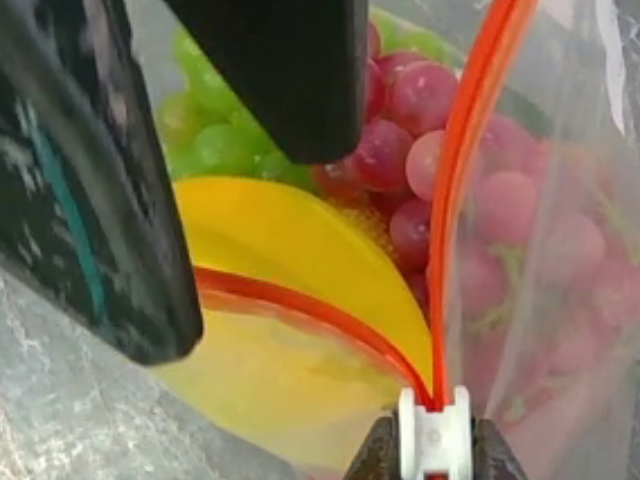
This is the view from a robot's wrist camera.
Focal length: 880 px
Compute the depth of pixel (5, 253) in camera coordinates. 10.7 cm, roughly.
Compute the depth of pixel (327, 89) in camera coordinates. 13.3 cm, roughly.
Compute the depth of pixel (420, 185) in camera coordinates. 21.6 cm, roughly.
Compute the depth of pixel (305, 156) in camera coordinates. 14.5 cm, roughly.
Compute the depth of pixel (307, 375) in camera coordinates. 18.8 cm, roughly.
